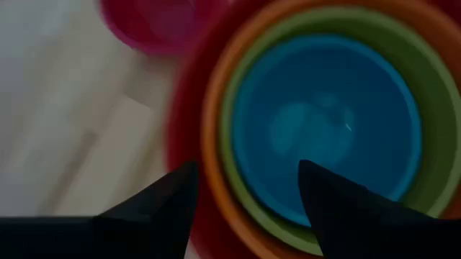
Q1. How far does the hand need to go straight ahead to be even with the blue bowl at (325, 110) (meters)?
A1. approximately 0.117 meters

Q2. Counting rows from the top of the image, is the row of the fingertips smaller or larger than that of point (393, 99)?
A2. larger

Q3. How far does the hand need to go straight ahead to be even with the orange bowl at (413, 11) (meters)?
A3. approximately 0.097 meters

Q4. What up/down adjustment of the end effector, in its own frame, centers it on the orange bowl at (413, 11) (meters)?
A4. up: 0.081 meters

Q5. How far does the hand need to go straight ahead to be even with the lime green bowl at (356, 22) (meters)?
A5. approximately 0.110 meters

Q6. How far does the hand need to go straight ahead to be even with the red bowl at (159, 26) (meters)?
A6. approximately 0.175 meters

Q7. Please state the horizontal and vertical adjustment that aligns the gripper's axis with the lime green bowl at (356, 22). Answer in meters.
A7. right: 0.090 meters and up: 0.075 meters

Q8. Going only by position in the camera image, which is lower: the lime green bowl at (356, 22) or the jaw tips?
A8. the jaw tips

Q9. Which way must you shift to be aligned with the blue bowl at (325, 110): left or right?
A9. right

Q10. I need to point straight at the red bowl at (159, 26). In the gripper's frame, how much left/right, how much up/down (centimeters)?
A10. left: 8.9 centimeters and up: 7.7 centimeters

